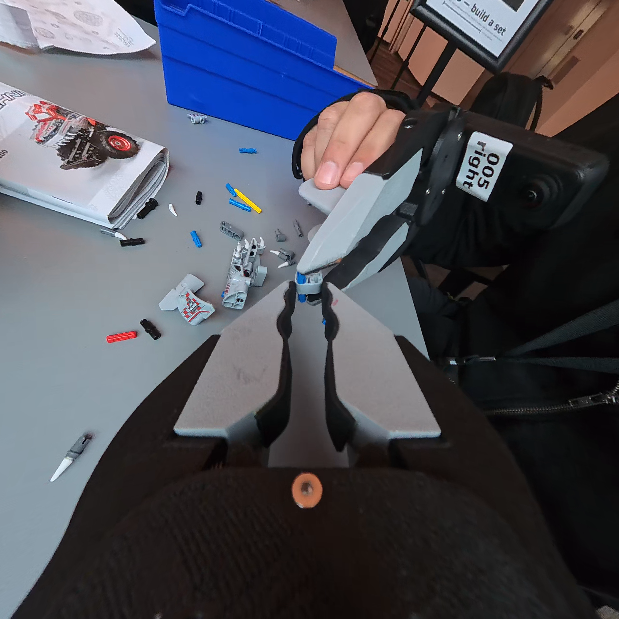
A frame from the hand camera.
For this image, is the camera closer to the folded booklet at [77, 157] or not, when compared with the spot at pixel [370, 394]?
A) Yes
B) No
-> B
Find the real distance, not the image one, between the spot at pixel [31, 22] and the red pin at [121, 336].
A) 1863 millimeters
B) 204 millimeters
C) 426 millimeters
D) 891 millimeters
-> C
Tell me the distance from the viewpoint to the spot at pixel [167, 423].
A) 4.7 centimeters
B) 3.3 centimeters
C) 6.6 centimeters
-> C
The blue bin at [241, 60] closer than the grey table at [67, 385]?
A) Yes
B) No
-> B
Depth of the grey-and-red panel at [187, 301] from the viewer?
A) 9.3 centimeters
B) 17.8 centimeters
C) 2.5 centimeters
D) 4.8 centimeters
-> B
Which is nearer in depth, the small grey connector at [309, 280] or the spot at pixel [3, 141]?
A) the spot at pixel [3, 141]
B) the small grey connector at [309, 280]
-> B
